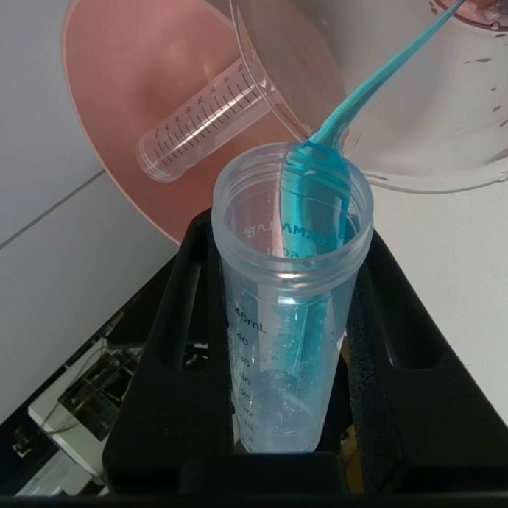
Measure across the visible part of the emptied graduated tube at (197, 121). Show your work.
Physical size: about 2.7 cm
Opposite edges: (184, 104), (217, 148)
Apparent size = sqrt((217 - 184)^2 + (148 - 104)^2) = 55 px
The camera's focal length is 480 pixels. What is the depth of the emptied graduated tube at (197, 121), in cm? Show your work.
Depth = focal length * physical size / apparent size = 480 * 2.7 / 55 = 23.6 cm
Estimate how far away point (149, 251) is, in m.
0.677
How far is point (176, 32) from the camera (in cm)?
24.1
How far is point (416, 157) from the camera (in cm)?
23.7
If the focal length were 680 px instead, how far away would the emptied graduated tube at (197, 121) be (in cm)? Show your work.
Depth = focal length * physical size / apparent size = 680 * 2.7 / 55 = 33.4 cm
